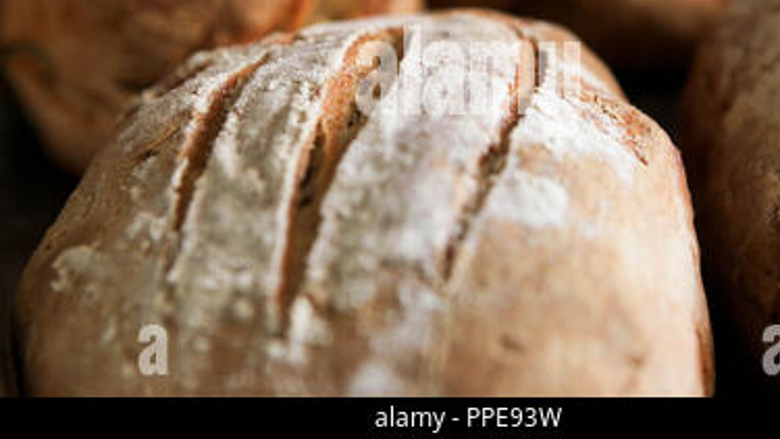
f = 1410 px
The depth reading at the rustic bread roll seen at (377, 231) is 22.0cm.
